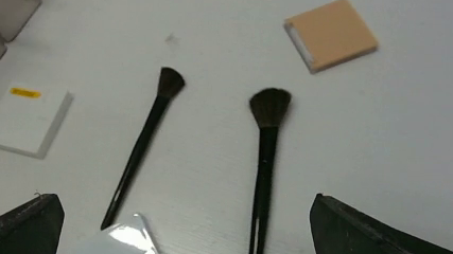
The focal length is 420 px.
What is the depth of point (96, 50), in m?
0.470
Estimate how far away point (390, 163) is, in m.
0.343
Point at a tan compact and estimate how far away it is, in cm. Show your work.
Position in the image: (330, 34)
Edges: (296, 47), (364, 22)
Span in the image = √((364 − 296)² + (47 − 22)²) = 72 px
True span ≈ 6.9 cm
Depth = focal length × true span / span in the image = 420 × 6.9 / 72 = 40.2 cm
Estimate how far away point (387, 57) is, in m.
0.389
